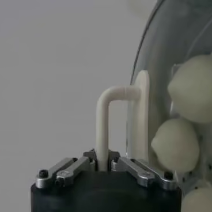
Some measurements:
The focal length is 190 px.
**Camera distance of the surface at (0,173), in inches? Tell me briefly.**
Depth: 19.0 inches.

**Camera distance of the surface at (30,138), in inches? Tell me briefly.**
Depth: 19.6 inches.

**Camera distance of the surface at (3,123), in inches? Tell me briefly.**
Depth: 19.3 inches.

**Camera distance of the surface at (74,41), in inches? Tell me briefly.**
Depth: 20.4 inches.

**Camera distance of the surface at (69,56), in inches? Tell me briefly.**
Depth: 20.3 inches.

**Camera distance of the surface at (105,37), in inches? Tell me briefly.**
Depth: 20.8 inches.

